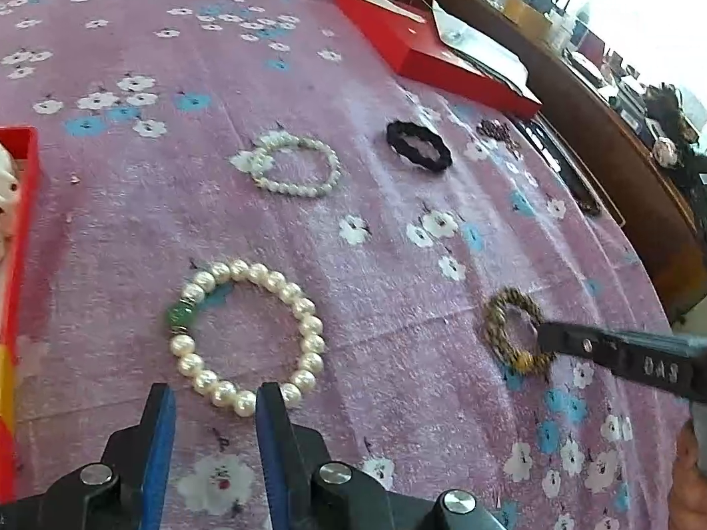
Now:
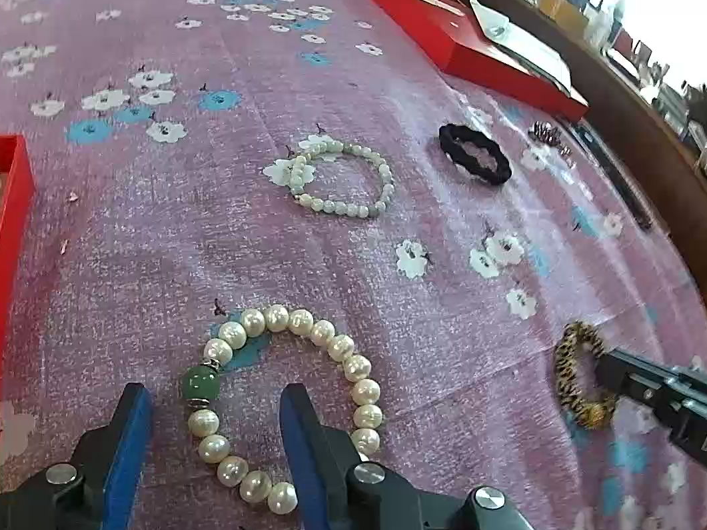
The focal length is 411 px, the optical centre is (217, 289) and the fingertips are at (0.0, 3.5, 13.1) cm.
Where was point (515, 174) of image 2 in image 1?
[457, 163]
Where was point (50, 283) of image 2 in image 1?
[59, 244]
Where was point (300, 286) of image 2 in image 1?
[258, 248]
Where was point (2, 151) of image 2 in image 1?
[18, 139]
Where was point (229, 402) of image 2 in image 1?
[201, 332]
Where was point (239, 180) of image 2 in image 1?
[210, 167]
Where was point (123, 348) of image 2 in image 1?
[118, 293]
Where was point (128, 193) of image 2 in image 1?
[120, 176]
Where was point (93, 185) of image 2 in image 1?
[90, 170]
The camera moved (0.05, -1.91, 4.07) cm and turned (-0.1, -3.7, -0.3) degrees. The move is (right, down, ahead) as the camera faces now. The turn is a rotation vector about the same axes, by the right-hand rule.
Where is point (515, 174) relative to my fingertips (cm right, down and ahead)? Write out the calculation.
In image 1: (457, 163)
Lens distortion: too large to triangulate
Estimated depth ≈ 22.7 cm
Right of the camera ≈ 21.3 cm
Down from the camera ≈ -8.2 cm
From the fingertips = (right, down, depth) − fingertips = (21.3, -8.2, 22.7) − (0.0, 3.5, 13.1) = (21.3, -11.7, 9.6) cm
If I closed now, would that point be between the fingertips? no
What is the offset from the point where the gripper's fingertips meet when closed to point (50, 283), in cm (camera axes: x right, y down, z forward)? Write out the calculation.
In image 1: (59, 244)
Lens distortion: small
Corrected for the turn = (59, 244) rotated by (0.1, 3.7, 0.3) degrees = (89, 244)
Disparity in x = 89 − 50 = 39 px
Pixels from centre = 89 − 217 = -128 px
Depth = (focal length × move right − pixels from centre × move ahead) ÷ disparity = (411 × 0.05 − (-128) × 4.07) ÷ 39 = (20.55 − (-520.96)) ÷ 39 = 541.51 ÷ 39 = 13.9 cm
Right of the camera ≈ -6.0 cm
Down from the camera ≈ -0.2 cm
From the fingertips = (right, down, depth) − fingertips = (-6.0, -0.2, 13.9) − (0.0, 3.5, 13.1) = (-6.0, -3.7, 0.8) cm
If I closed now, would that point be between the fingertips? no
